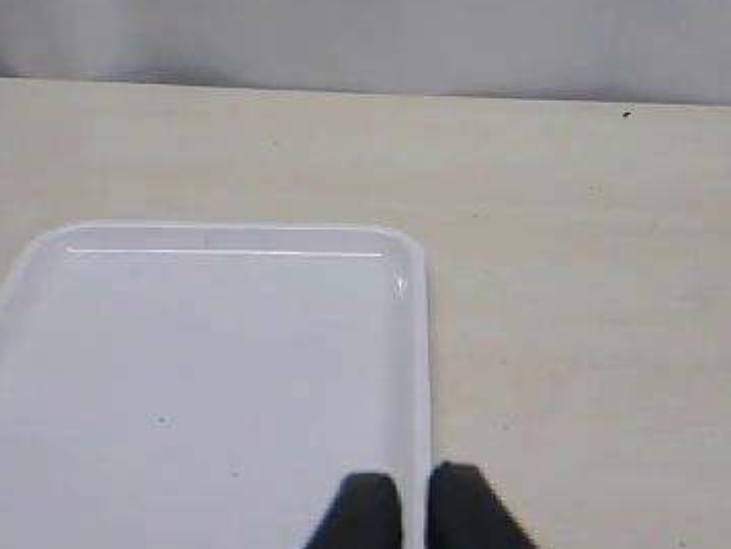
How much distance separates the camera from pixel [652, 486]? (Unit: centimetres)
About 38.7 centimetres.

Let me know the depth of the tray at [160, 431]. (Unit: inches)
The tray at [160, 431] sits about 16.3 inches away.

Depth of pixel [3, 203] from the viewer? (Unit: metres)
Roughly 0.584 metres.

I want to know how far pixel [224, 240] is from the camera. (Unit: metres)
Estimated at 0.531 metres.

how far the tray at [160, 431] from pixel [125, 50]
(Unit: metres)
Just about 0.403 metres.

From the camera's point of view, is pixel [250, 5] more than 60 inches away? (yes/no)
no

